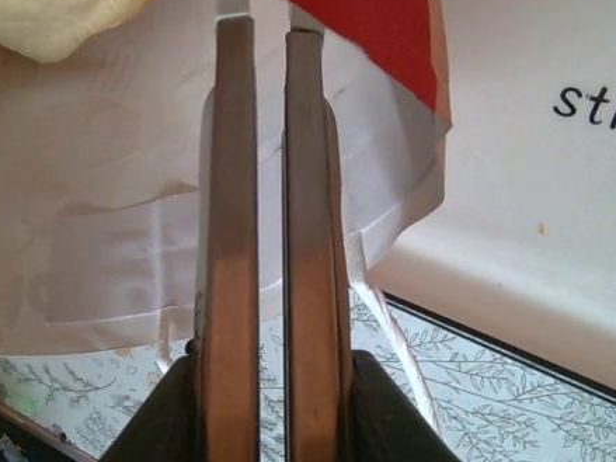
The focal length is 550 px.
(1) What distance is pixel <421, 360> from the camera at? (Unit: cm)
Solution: The depth is 27.4 cm.
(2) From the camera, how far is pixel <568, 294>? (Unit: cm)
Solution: Around 23.5 cm.
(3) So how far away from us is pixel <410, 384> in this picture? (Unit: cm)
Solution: Pixel <410, 384> sits about 27.4 cm away.
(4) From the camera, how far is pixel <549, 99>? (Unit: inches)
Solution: Pixel <549, 99> sits about 8.5 in away.
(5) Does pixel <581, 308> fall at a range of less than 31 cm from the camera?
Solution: Yes.
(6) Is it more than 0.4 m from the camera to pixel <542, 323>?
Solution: No.
